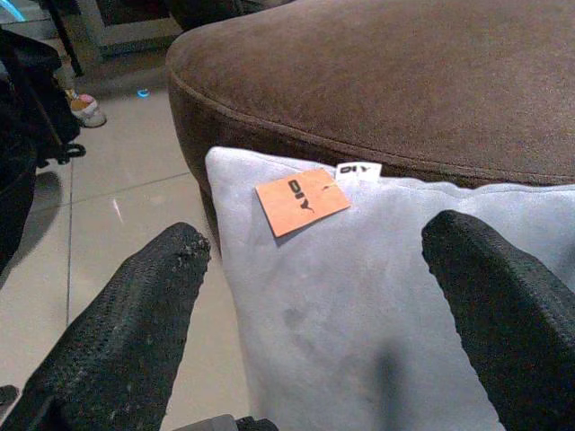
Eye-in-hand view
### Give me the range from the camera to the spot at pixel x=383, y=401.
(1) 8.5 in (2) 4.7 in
1

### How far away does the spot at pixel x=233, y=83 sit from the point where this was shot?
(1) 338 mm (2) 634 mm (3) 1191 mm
1

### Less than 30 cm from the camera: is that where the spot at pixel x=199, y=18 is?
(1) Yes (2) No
2

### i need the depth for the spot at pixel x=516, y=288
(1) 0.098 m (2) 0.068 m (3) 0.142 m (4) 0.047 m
2

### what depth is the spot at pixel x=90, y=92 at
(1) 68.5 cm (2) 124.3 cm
2

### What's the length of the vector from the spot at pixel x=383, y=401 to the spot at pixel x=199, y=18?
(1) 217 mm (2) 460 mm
2

